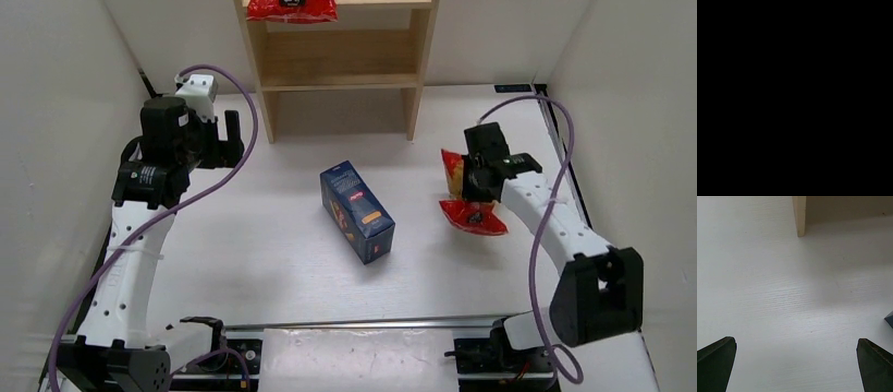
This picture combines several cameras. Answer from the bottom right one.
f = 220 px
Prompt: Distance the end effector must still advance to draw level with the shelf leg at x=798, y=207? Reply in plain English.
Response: Around 30.1 cm to go.

